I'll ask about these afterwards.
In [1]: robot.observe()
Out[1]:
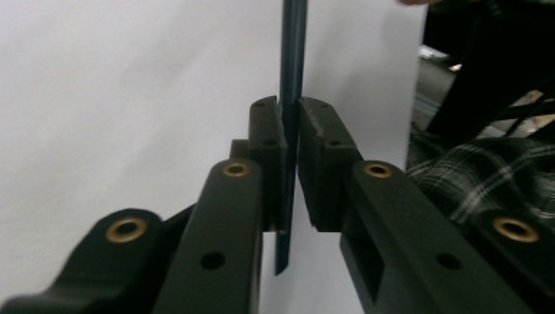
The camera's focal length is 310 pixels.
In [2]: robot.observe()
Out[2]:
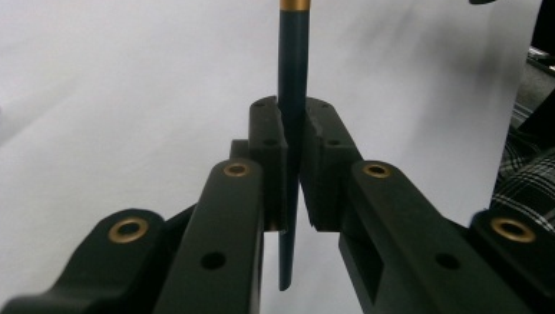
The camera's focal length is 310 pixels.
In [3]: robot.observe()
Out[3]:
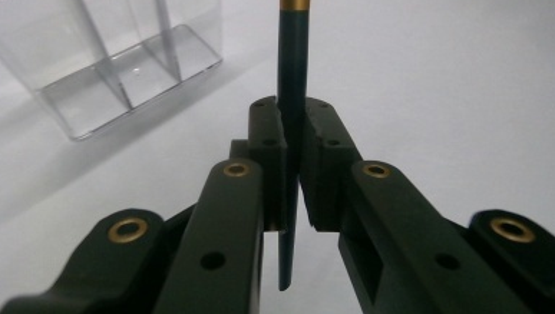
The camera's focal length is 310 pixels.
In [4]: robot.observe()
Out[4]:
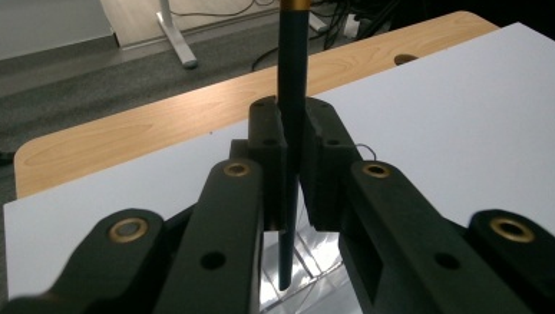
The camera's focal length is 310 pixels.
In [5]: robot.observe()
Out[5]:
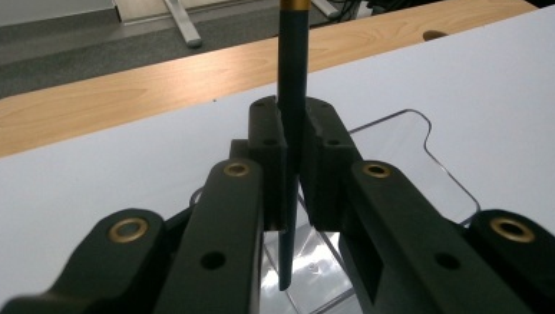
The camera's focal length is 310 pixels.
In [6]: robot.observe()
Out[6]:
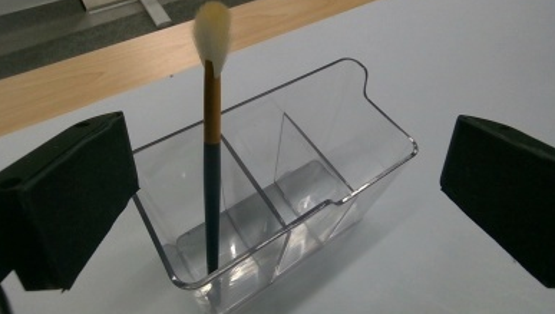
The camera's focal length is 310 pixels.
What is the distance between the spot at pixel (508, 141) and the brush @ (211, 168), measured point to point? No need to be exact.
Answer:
Roughly 108 millimeters.
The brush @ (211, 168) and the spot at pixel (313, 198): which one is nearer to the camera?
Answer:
The brush @ (211, 168).
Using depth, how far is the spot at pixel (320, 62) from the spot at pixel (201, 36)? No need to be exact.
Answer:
About 228 millimeters.
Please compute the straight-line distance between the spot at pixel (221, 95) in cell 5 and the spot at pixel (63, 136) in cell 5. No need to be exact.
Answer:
The distance is about 157 millimeters.
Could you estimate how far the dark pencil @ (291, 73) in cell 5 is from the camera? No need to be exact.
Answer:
The dark pencil @ (291, 73) in cell 5 sits about 101 millimeters away.
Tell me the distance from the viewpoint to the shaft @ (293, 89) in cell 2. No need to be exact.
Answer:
Approximately 103 millimeters.
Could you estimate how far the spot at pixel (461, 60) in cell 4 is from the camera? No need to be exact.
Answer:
The camera is 484 millimeters from the spot at pixel (461, 60) in cell 4.
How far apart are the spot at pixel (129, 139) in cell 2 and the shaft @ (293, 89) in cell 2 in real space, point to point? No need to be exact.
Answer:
About 137 millimeters, straight-line.
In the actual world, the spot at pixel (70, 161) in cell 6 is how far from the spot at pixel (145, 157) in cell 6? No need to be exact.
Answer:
Somewhere around 69 millimeters.
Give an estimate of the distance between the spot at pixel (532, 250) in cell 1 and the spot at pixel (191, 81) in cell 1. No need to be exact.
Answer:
I'd say 224 millimeters.
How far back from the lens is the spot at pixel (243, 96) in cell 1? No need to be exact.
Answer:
Its depth is about 241 millimeters.
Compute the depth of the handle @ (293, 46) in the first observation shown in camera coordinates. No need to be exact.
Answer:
Around 104 millimeters.
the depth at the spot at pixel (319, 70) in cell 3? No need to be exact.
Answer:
I'd say 261 millimeters.
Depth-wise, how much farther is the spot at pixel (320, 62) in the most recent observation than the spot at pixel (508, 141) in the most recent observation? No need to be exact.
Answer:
251 millimeters.
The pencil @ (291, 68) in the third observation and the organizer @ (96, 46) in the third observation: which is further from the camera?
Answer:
My answer is the organizer.
